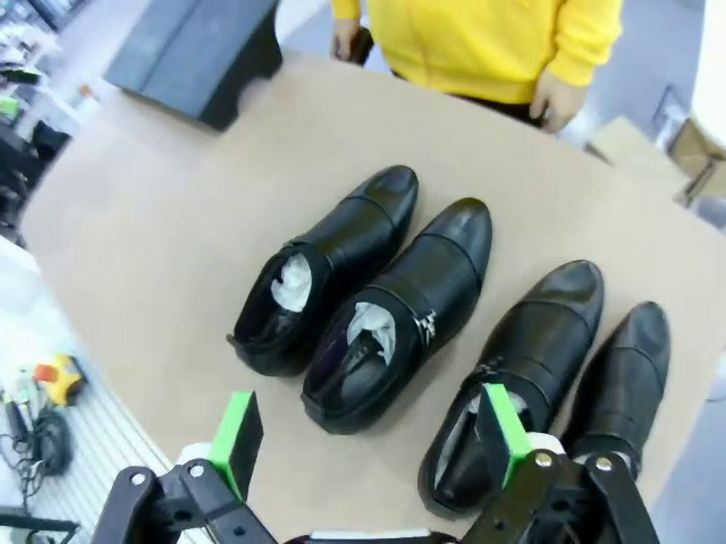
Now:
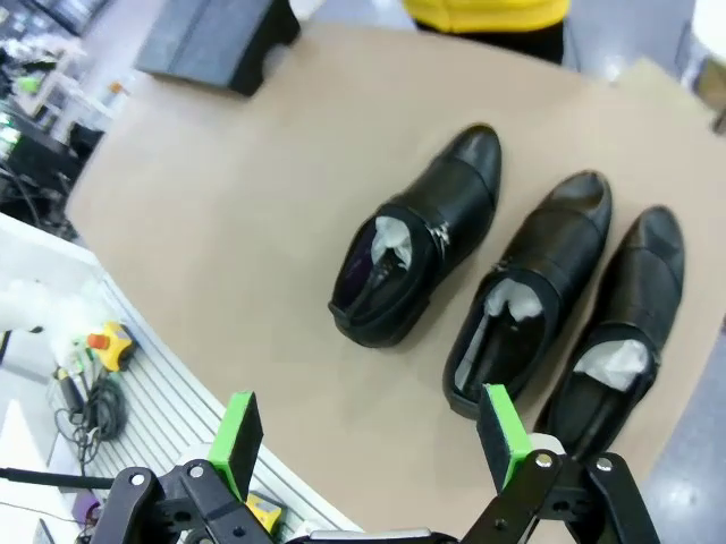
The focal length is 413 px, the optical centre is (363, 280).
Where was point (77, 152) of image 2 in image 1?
[39, 152]
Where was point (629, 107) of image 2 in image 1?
[625, 188]
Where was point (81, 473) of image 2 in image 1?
[23, 505]
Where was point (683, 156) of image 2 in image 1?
[675, 245]
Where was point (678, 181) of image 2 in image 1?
[668, 272]
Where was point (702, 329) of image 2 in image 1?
[678, 422]
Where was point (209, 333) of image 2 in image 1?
[163, 391]
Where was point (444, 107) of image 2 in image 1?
[431, 171]
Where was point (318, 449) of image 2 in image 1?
[278, 526]
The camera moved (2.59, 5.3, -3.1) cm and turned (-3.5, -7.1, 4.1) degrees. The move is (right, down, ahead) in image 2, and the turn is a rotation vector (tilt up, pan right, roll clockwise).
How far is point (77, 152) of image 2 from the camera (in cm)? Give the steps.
Match in image 1: (39, 152)
Lens distortion: too large to triangulate
Depth ≈ 257.1 cm
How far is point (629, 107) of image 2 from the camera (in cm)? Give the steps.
Match in image 1: (625, 188)
Lens distortion: too large to triangulate
Depth ≈ 38.6 cm
